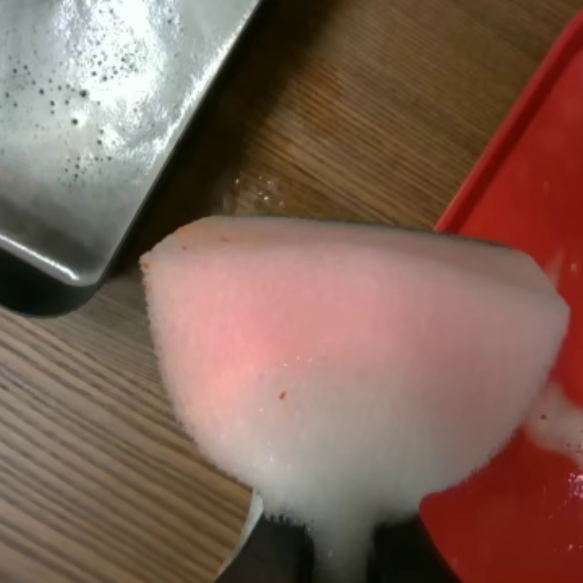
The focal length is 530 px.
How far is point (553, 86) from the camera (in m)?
0.237
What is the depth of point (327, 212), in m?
0.238
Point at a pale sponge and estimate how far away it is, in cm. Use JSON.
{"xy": [360, 339], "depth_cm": 7.6}
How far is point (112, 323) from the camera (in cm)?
23.6
